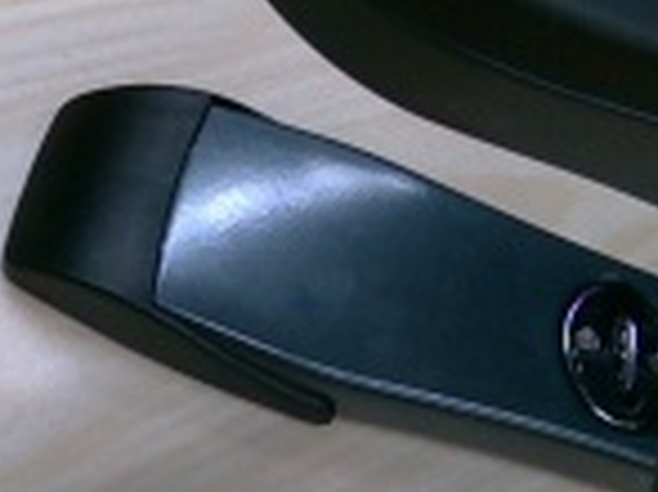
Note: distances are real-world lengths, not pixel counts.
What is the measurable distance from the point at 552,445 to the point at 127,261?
79 mm

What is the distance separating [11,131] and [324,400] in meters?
0.076

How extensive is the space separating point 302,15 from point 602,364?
0.335 ft

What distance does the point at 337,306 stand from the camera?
0.554 feet

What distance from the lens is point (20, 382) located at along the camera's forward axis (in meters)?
0.155

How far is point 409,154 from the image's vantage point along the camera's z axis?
0.209m

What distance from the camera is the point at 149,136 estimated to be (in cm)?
16.9

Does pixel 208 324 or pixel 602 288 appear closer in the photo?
pixel 208 324

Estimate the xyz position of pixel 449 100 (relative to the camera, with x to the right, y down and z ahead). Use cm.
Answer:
(1.2, -1.5, 10.9)

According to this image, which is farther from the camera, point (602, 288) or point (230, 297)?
point (602, 288)

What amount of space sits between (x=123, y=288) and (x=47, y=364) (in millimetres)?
19

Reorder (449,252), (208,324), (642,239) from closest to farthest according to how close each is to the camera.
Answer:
(208,324)
(449,252)
(642,239)

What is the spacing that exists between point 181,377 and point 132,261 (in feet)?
0.076

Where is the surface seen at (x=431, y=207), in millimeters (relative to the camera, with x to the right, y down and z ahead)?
(17, -6, 183)

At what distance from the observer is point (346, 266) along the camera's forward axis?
6.78 inches

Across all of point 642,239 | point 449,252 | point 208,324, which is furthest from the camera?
point 642,239

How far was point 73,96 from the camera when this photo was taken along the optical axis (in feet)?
0.605

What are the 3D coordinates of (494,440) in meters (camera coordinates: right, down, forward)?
(0.029, 0.036, 0.186)

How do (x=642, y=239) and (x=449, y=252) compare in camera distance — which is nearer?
(x=449, y=252)

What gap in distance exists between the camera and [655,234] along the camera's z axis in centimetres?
22.4

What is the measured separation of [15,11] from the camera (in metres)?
0.188

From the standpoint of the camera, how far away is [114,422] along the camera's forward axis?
15.9 centimetres
